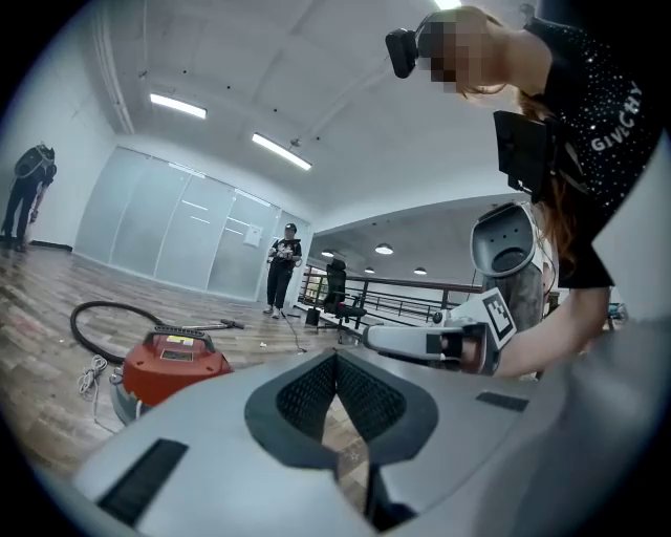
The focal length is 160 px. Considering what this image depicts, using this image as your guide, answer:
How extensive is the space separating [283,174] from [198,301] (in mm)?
3616

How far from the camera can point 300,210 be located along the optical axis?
13.856 ft

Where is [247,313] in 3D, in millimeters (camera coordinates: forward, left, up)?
(2437, 1482, -747)

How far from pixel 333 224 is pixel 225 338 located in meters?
3.333

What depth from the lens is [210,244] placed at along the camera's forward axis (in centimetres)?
289.4

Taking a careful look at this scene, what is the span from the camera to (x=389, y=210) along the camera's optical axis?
268.7 centimetres

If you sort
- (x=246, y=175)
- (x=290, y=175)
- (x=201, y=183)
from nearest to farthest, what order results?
1. (x=201, y=183)
2. (x=246, y=175)
3. (x=290, y=175)

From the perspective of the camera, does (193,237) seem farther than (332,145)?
No

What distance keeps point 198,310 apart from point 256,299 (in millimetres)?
1931

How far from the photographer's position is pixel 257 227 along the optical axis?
353.9 centimetres

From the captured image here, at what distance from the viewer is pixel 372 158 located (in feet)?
10.546

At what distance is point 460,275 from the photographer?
19.081 ft

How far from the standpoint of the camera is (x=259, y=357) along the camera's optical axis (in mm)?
1126

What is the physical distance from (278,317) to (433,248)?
550.9cm

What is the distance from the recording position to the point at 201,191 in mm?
2650

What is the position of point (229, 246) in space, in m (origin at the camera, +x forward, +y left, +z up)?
(3.165, 2.396, 0.500)

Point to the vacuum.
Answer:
(169, 363)

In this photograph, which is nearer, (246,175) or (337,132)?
(337,132)
